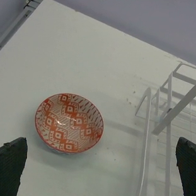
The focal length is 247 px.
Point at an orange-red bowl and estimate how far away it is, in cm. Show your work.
Pixel: (69, 123)
Edge pixels: (69, 93), (69, 153)
Apparent size = 153 − 93 = 60 px
True size ≈ 10.9 cm
Depth = focal length × true size ÷ apparent size = 247 × 10.9 ÷ 60 = 44.9 cm
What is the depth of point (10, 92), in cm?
47.7
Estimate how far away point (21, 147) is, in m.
0.142
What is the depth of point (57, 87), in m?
0.519
